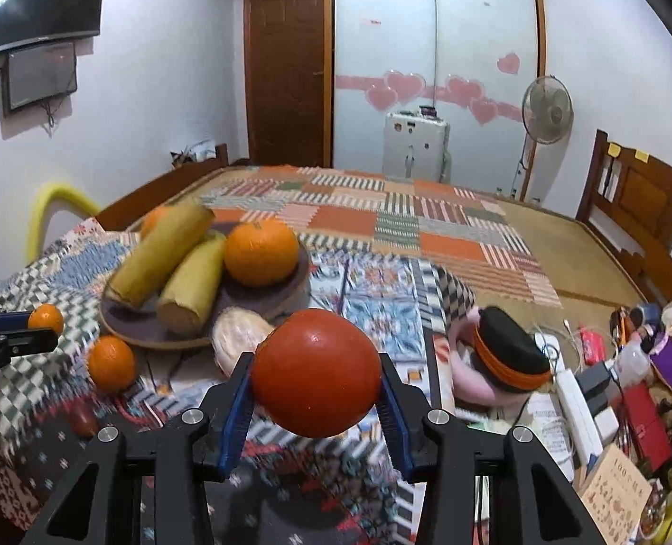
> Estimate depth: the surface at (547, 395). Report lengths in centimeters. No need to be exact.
About 35 centimeters from the camera.
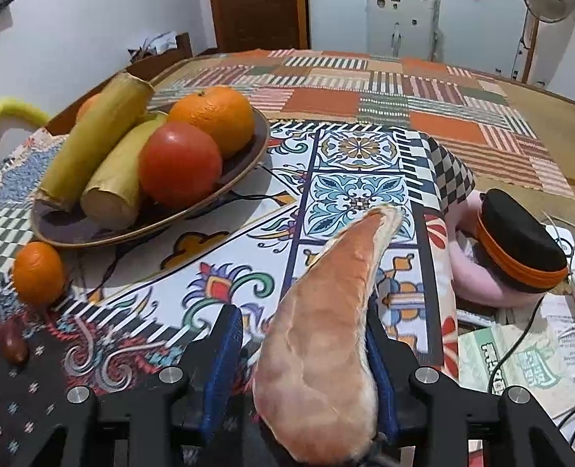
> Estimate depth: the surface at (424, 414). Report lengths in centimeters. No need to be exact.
About 6 centimeters from the camera.
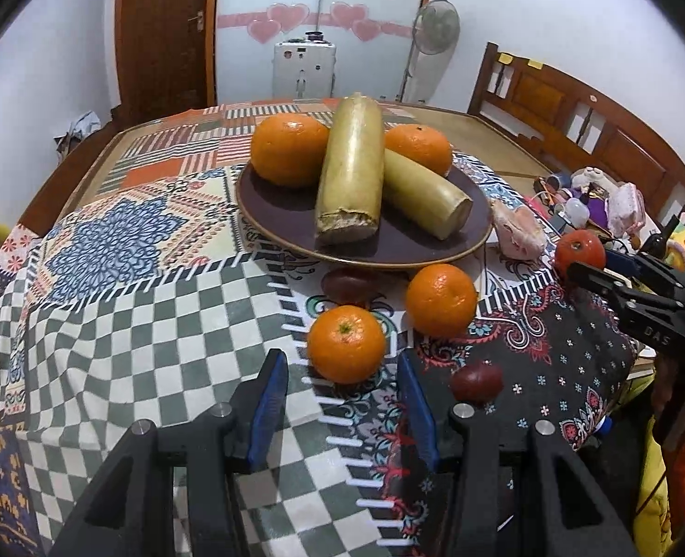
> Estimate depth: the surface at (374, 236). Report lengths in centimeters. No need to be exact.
About 18 centimeters from the camera.
